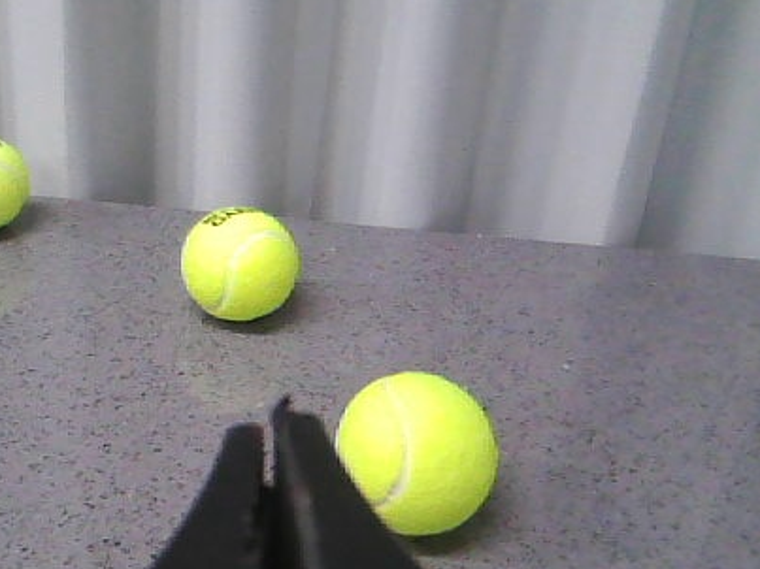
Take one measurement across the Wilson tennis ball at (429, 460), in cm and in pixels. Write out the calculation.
Physical size ~ 6.4 cm
Edges: (374, 383), (468, 514)
Size in the image = sqrt((468 - 374)**2 + (514 - 383)**2) = 161 px
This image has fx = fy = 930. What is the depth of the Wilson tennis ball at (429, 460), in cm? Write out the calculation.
Distance = focal length * physical size / size in the image = 930 * 6.4 / 161 = 37.0 cm
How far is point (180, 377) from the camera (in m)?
0.495
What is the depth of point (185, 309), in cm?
55.9
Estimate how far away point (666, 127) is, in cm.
68.1
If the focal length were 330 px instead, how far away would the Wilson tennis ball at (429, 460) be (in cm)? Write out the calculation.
Distance = focal length * physical size / size in the image = 330 * 6.4 / 161 = 13.1 cm
